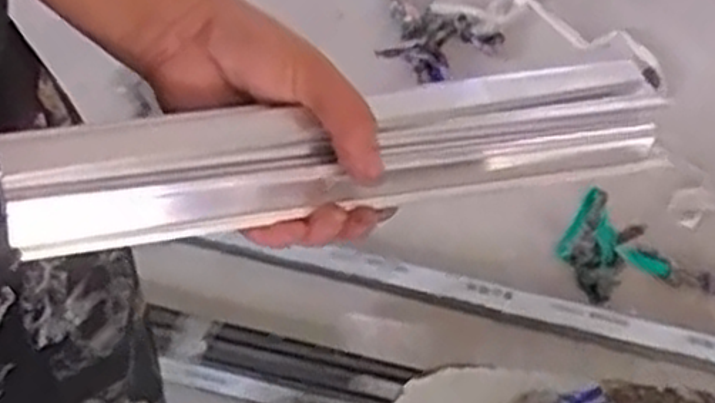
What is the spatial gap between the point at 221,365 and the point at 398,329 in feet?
0.90

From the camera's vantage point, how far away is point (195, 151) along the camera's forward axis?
455 millimetres

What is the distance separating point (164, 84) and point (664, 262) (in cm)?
132.2

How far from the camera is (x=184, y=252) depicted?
1.53 metres

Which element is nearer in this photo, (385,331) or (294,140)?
(294,140)

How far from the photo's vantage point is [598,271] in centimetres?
156.6

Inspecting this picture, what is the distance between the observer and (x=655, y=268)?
1.65 m

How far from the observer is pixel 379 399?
1434mm

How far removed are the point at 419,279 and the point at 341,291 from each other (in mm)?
126

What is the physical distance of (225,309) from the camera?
149.1cm

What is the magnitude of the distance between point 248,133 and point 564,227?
1260mm

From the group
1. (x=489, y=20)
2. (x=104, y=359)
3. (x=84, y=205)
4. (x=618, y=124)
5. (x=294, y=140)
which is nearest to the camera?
(x=84, y=205)

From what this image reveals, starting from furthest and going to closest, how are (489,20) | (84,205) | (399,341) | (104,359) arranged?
(489,20)
(399,341)
(104,359)
(84,205)

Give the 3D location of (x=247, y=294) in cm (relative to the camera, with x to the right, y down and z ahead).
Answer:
(-16.6, 13.9, 152.0)

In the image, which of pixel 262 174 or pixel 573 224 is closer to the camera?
pixel 262 174

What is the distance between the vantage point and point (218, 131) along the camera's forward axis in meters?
0.46

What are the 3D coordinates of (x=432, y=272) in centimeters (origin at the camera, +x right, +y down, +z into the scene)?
(11.7, 11.2, 159.1)

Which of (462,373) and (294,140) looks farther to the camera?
(462,373)

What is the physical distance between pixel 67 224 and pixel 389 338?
1.10m

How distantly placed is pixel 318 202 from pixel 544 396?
0.20 metres

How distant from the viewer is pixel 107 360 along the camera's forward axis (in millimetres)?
744

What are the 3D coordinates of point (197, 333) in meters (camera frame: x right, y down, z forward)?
(-0.229, 0.189, 1.441)

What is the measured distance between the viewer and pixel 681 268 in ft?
5.48
